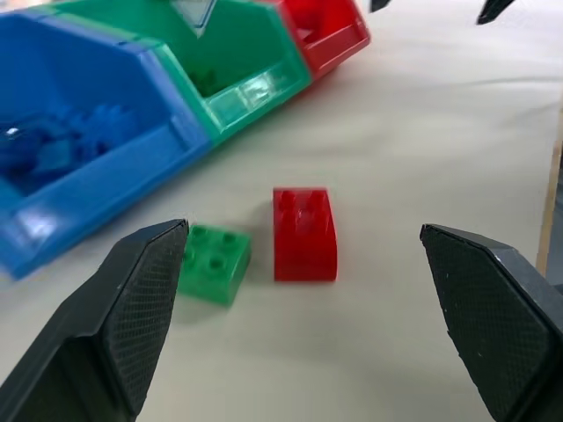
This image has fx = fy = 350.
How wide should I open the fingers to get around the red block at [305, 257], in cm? About 3.0 centimetres.
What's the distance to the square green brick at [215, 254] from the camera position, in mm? About 158 millimetres.
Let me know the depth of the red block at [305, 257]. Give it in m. About 0.165 metres.
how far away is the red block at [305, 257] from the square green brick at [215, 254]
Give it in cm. About 4.2 centimetres.
